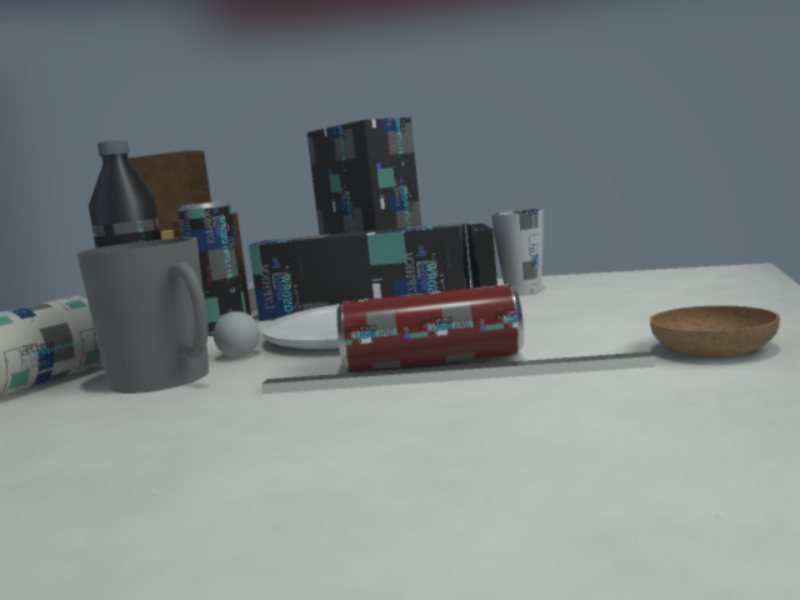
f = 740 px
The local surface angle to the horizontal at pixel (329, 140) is 90°.
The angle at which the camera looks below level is 9°.
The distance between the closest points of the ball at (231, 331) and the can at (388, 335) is 10cm.
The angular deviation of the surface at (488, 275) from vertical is 0°.
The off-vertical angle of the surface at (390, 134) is 0°.
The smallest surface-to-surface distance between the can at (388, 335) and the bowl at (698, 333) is 9cm.
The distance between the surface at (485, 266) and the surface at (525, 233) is 7cm.
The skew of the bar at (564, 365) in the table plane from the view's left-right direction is 6°.
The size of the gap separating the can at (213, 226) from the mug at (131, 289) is 11cm.
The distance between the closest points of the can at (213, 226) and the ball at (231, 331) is 9cm.
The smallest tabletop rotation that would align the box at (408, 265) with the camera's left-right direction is 11°.
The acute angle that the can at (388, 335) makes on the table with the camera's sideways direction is 1°.
